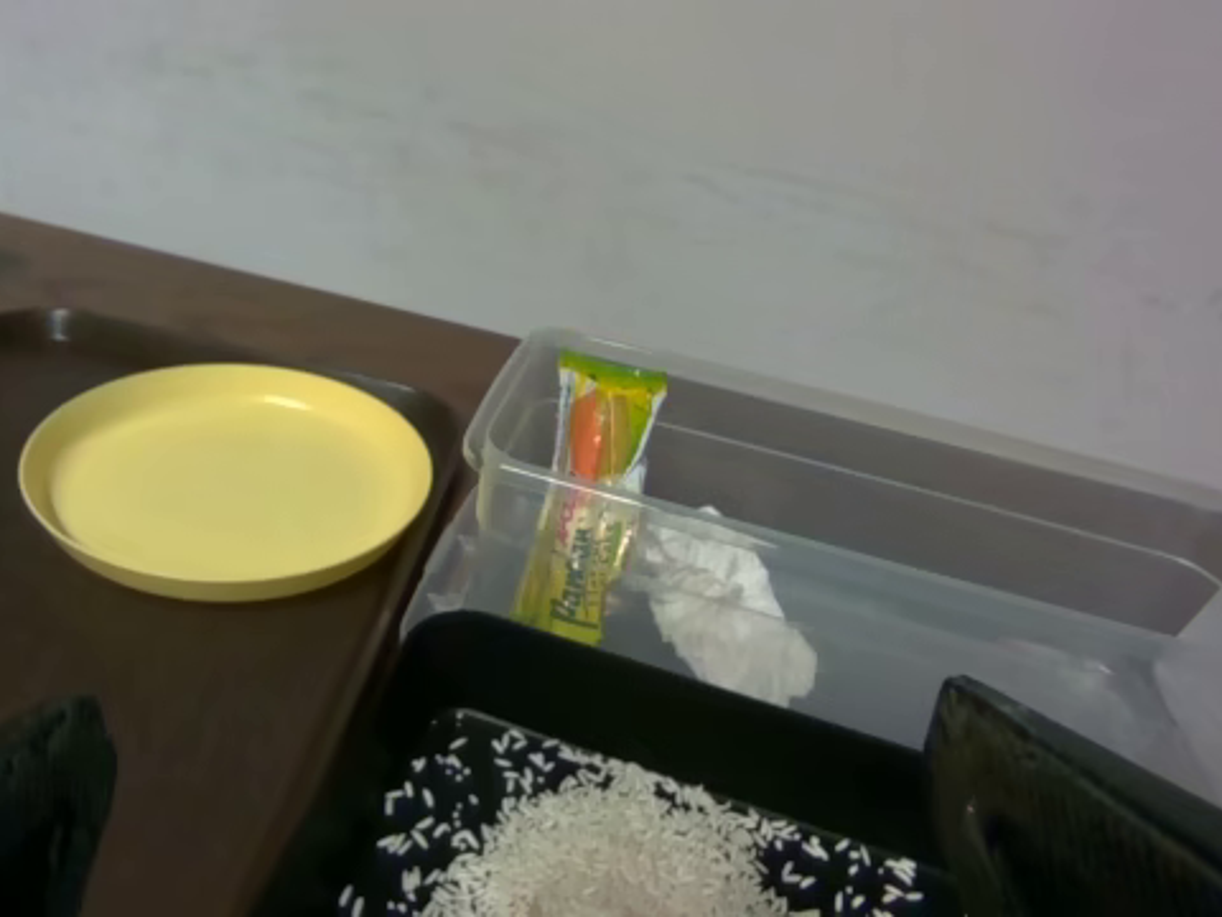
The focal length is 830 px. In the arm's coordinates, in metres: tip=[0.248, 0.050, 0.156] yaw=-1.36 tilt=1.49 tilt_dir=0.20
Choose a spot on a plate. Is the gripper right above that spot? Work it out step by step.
Plate: pixel (222, 480)
Where the gripper would land: below the image
Gap right in the image: about -0.119 m
Gap up in the image: about 0.278 m
Image right, in the arm's axes = (cos(yaw), sin(yaw)) = (cos(-1.36), sin(-1.36)) = (0.209, -0.978)
Image up, in the arm's axes = (-sin(yaw), cos(yaw)) = (0.978, 0.209)
Move = gap right * image right + gap up * image up = -0.119 * (0.209, -0.978) + 0.278 * (0.978, 0.209) = (0.247, 0.174) m
Goal = tip + move = (0.248, 0.050) + (0.247, 0.174) = (0.495, 0.224) m
Length of the move = sqrt(0.247^2 + 0.174^2) = 0.302 m
Lined up (within 0.02 m)? 0.302 >= 0.02, so no
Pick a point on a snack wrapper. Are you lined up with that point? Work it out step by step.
Snack wrapper: pixel (614, 393)
Where the gripper would land: below the image
Gap right in the image: about 0.054 m
Gap up in the image: about 0.254 m
Image right, in the arm's axes = (cos(yaw), sin(yaw)) = (cos(-1.36), sin(-1.36)) = (0.209, -0.978)
Image up, in the arm's axes = (-sin(yaw), cos(yaw)) = (0.978, 0.209)
Move = gap right * image right + gap up * image up = 0.054 * (0.209, -0.978) + 0.254 * (0.978, 0.209) = (0.260, 0.000) m
Goal = tip + move = (0.248, 0.050) + (0.260, 0.000) = (0.508, 0.050) m
Length of the move = sqrt(0.260^2 + 0.000^2) = 0.260 m
Lined up (within 0.02 m)? 0.260 >= 0.02, so no
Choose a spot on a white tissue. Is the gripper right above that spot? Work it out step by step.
White tissue: pixel (721, 620)
Where the gripper would land: below the image
Gap right in the image: about 0.104 m
Gap up in the image: about 0.189 m
Image right, in the arm's axes = (cos(yaw), sin(yaw)) = (cos(-1.36), sin(-1.36)) = (0.209, -0.978)
Image up, in the arm's axes = (-sin(yaw), cos(yaw)) = (0.978, 0.209)
Move = gap right * image right + gap up * image up = 0.104 * (0.209, -0.978) + 0.189 * (0.978, 0.209) = (0.207, -0.062) m
Goal = tip + move = (0.248, 0.050) + (0.207, -0.062) = (0.455, -0.012) m
Length of the move = sqrt(0.207^2 + (-0.062)^2) = 0.216 m
Lined up (within 0.02 m)? 0.216 >= 0.02, so no
